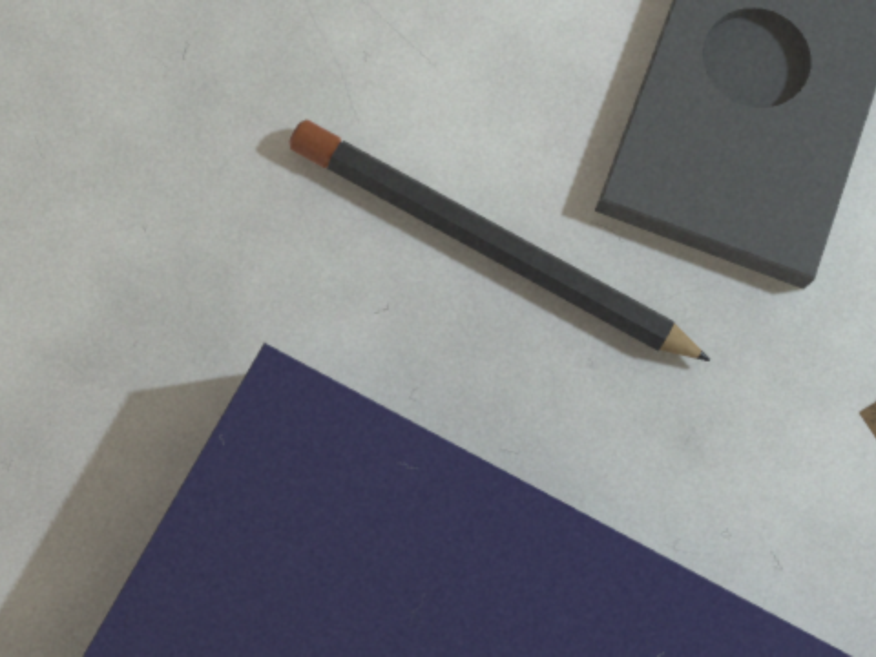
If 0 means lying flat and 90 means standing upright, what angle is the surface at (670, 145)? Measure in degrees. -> 0 deg.
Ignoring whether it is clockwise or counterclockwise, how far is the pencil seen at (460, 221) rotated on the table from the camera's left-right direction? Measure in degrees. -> 29 deg.
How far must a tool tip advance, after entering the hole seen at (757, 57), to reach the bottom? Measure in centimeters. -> 0.5 centimeters.
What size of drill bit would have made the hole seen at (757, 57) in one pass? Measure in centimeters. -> 2.5 centimeters.
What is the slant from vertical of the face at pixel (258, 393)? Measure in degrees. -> 90 deg.
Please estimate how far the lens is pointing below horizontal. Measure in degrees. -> 74 deg.
